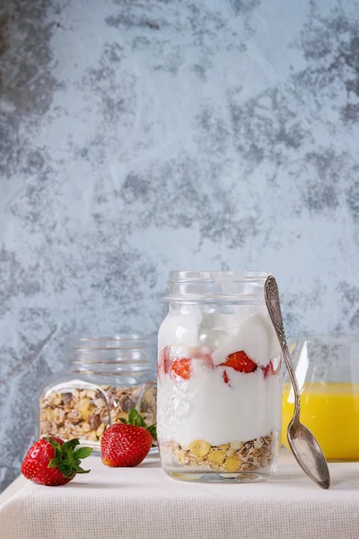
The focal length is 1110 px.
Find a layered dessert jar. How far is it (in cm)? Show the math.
Pixel: (218, 379)
Endpoints: (216, 271), (220, 480)
Size in pixels = √((220 − 216)² + (480 − 271)²) = 209 px
True size ≈ 13.1 cm
Distance = focal length × true size / size in pixels = 1110 × 13.1 / 209 = 69.6 cm
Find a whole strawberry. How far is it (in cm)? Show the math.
Pixel: (54, 461)
Endpoints: (21, 468), (91, 452)
Size in pixels = √((91 − 21)² + (468 − 452)²) = 72 px
True size ≈ 4.4 cm
Distance = focal length × true size / size in pixels = 1110 × 4.4 / 72 = 67.8 cm
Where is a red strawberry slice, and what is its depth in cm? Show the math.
Pixel: (240, 362)
Endpoints: (226, 358), (256, 366)
Size in pixels = √((256 − 226)² + (366 − 358)²) = 31 px
True size ≈ 1.9 cm
Distance = focal length × true size / size in pixels = 1110 × 1.9 / 31 = 68.0 cm
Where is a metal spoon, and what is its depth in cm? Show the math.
Pixel: (296, 428)
Endpoints: (267, 278), (321, 487)
Size in pixels = √((321 − 267)² + (487 − 278)²) = 216 px
True size ≈ 13.7 cm
Distance = focal length × true size / size in pixels = 1110 × 13.7 / 216 = 70.4 cm
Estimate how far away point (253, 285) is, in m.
0.721
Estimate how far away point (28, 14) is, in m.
0.923
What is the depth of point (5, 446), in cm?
90.8
